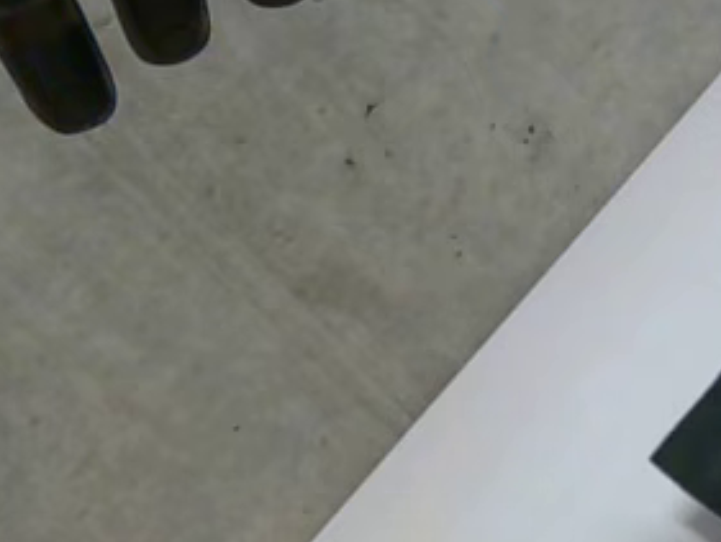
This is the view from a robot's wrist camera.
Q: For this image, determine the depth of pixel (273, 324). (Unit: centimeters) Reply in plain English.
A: That's 66.5 cm.
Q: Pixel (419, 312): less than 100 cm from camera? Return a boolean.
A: true
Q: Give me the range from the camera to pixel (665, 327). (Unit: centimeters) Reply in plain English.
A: Depth: 47.8 cm.
